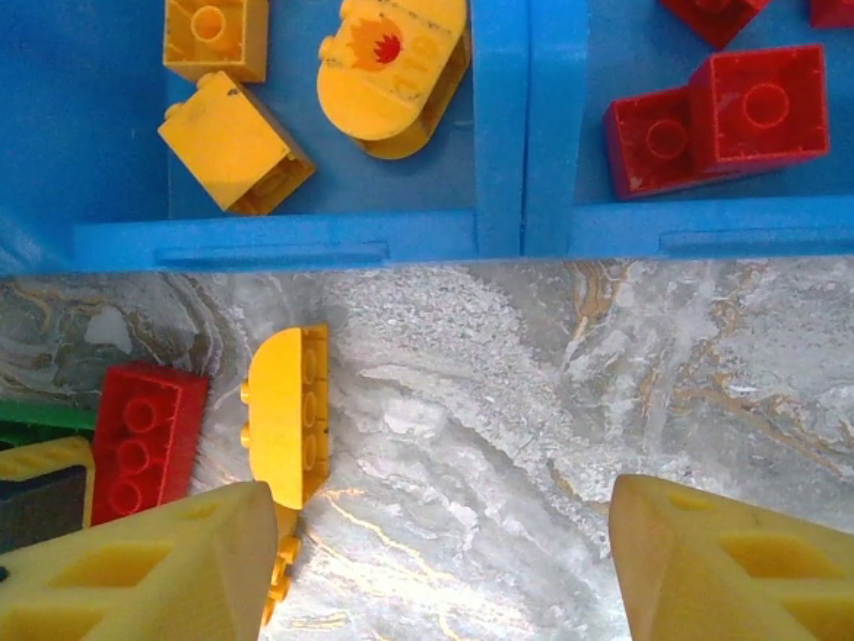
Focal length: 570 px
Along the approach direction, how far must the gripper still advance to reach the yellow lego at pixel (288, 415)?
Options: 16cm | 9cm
9cm
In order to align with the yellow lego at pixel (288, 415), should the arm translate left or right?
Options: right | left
left
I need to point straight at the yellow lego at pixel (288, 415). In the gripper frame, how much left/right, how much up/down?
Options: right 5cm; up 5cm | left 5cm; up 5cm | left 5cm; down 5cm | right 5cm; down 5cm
left 5cm; down 5cm
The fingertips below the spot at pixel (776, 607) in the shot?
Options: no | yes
no
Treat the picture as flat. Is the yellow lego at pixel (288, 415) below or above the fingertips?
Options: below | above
above
